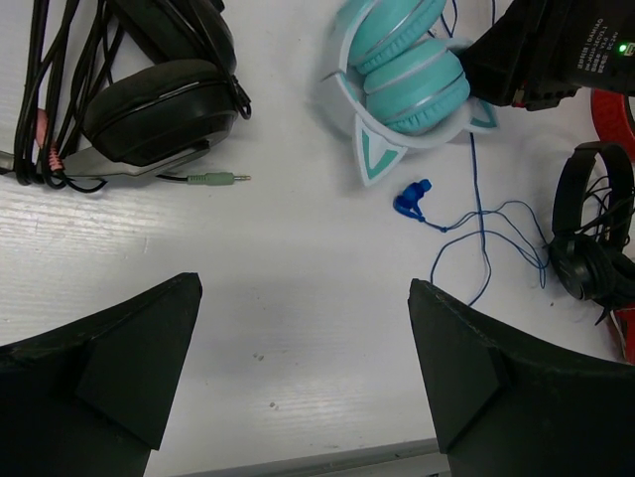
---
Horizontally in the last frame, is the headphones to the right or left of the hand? Right.
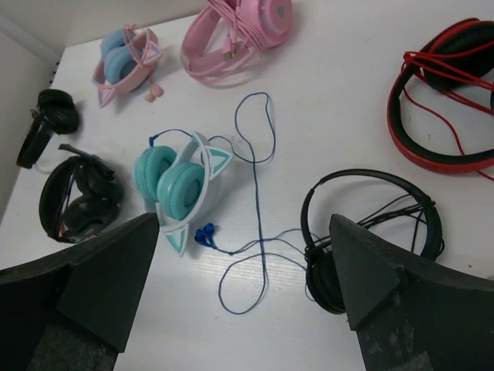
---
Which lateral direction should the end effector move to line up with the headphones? Left.
